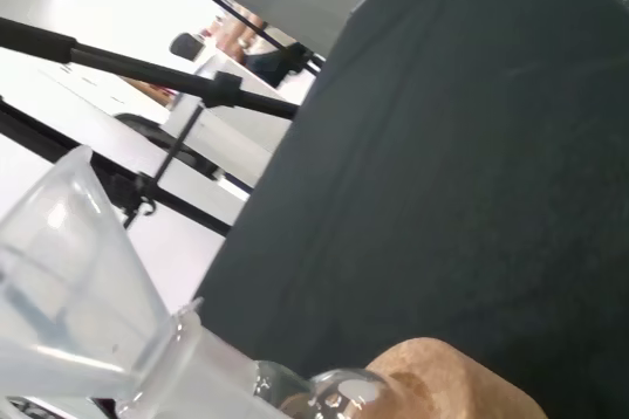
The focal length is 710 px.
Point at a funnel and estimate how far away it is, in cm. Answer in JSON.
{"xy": [84, 314], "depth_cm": 14.8}
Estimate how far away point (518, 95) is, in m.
0.315
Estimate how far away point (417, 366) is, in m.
0.189
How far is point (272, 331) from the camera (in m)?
0.393
